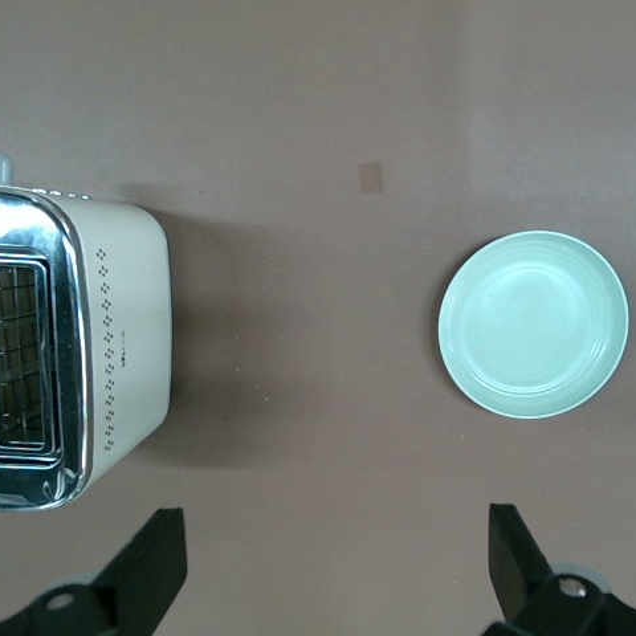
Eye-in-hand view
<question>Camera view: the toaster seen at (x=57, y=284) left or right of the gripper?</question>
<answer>left</answer>
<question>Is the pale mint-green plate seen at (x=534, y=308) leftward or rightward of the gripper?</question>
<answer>right</answer>
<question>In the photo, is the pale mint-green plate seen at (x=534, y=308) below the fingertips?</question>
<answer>no</answer>
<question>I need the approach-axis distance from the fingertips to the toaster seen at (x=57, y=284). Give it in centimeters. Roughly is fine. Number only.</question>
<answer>21</answer>
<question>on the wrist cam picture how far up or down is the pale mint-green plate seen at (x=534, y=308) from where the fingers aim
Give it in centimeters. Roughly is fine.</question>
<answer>up by 5</answer>
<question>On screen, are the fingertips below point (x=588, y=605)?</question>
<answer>no</answer>
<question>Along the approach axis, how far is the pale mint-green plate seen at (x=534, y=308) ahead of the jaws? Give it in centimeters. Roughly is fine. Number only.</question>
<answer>39</answer>
